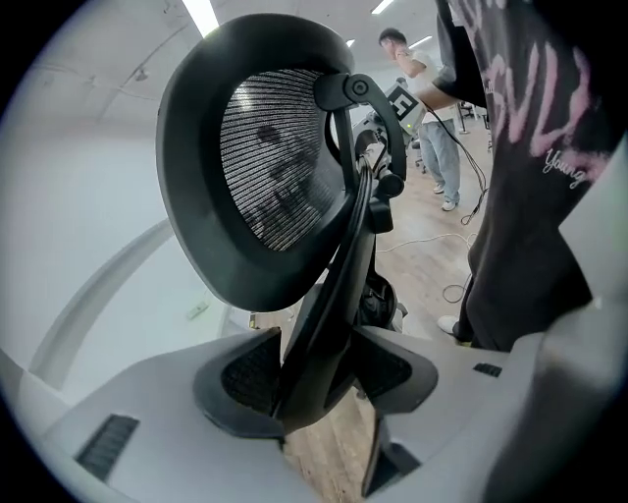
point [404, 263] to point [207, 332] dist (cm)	151.0
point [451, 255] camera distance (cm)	94.4
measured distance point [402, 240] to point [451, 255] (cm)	48.6
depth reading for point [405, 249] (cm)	126.0
